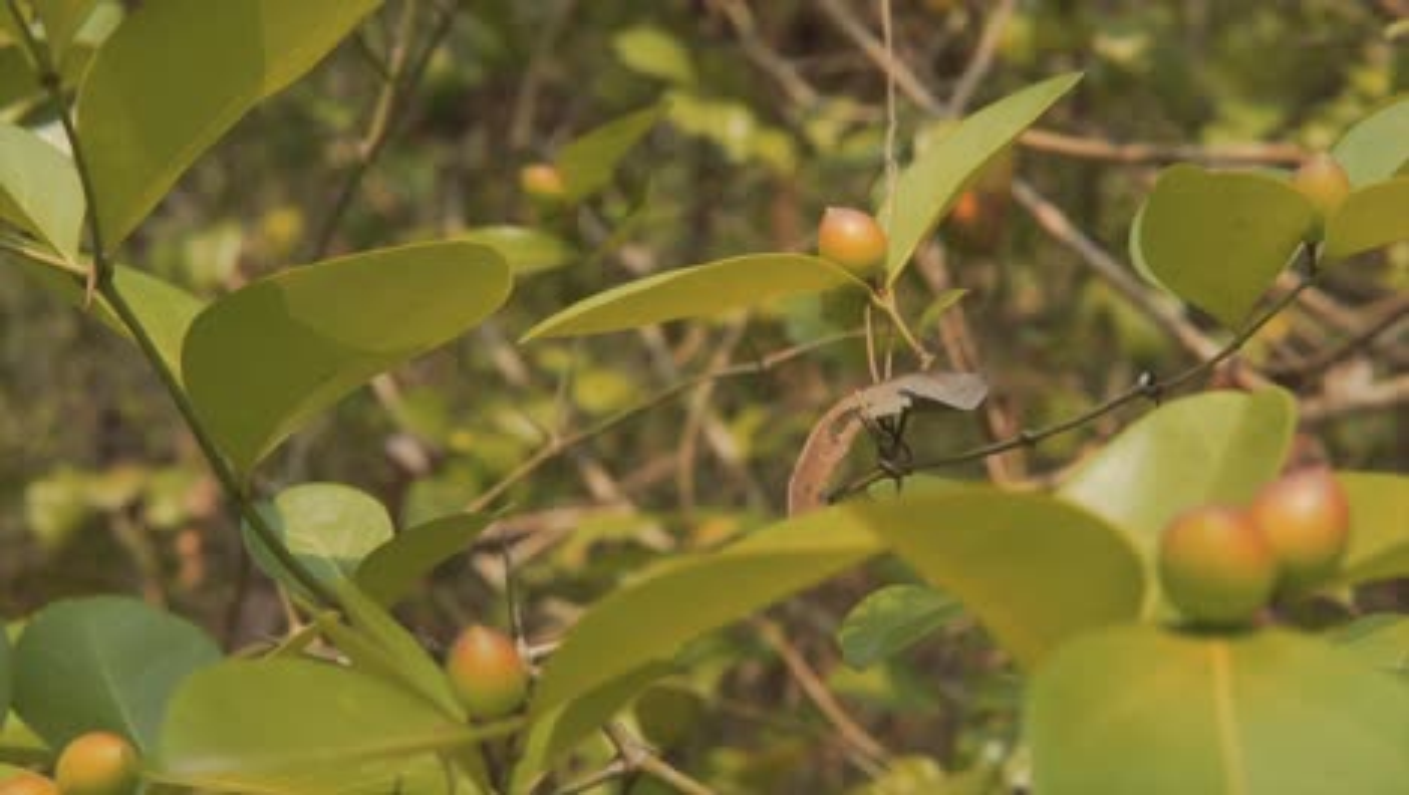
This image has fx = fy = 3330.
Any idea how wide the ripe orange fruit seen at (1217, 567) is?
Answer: roughly 13 mm
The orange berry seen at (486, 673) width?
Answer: roughly 12 mm
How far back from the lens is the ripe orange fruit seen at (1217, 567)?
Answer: roughly 384 mm
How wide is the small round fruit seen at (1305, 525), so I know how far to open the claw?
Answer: roughly 13 mm
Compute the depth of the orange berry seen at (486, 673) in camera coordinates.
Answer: roughly 435 mm
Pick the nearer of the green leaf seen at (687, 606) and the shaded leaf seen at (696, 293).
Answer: the green leaf
